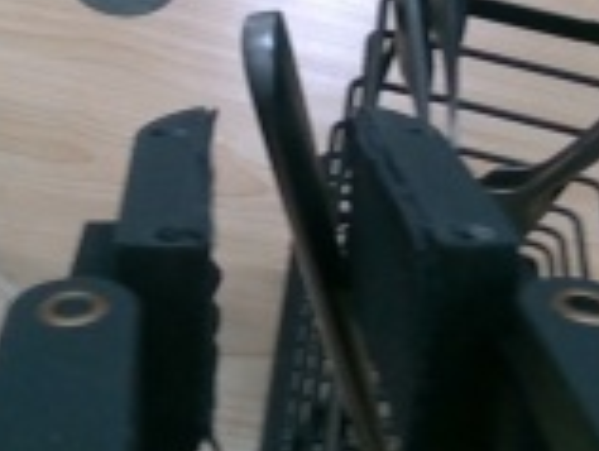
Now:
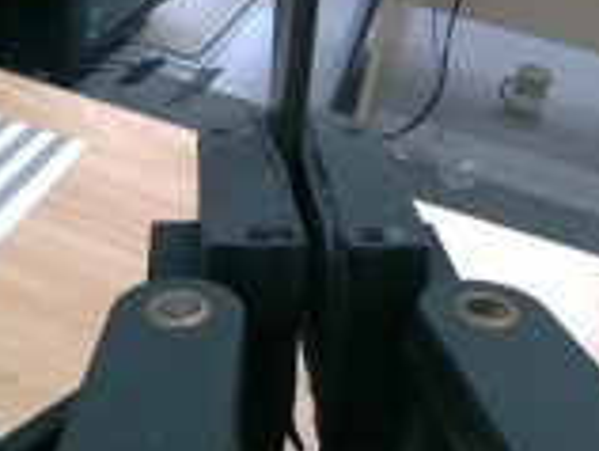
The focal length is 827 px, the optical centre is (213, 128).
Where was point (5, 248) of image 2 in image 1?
out of view
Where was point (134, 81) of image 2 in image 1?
out of view
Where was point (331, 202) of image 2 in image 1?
on the gripper
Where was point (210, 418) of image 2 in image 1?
on the gripper
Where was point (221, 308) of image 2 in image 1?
on the gripper
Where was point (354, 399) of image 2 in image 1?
on the gripper
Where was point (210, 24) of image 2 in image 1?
out of view
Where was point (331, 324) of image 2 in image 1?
on the gripper
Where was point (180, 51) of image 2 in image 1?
out of view
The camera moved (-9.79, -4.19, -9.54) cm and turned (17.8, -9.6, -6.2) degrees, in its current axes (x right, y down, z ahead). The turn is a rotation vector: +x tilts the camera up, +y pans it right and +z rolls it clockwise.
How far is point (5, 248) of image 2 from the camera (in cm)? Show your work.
Same point in image 1: out of view, so can't triangulate
Estimated depth: about 47.3 cm
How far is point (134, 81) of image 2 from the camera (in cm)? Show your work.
Same point in image 1: out of view, so can't triangulate
Estimated depth: about 195.1 cm
